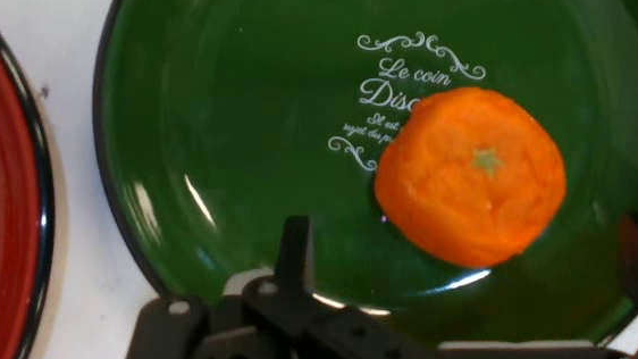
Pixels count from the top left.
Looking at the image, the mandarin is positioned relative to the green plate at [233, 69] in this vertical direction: down.
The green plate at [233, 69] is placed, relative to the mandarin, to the left in this shot.
